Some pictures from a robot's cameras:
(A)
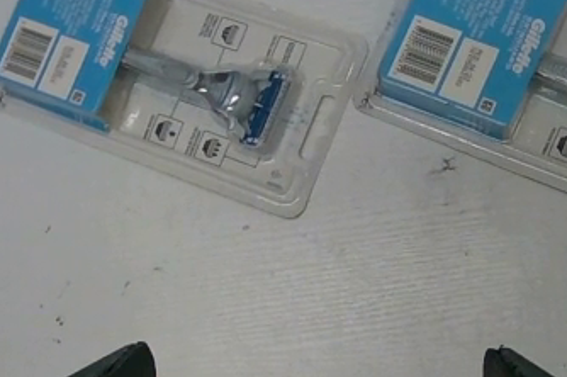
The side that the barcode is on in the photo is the right.
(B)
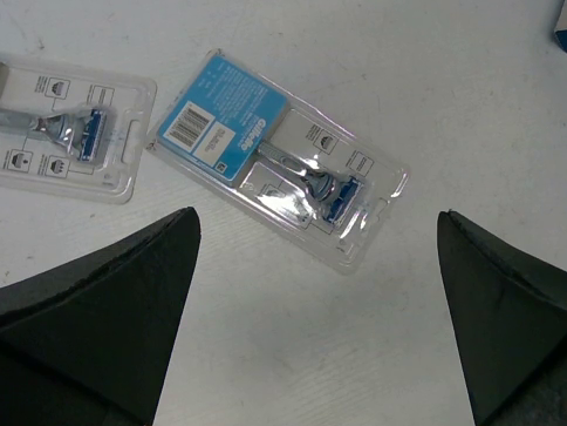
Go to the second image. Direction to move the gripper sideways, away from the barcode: right.
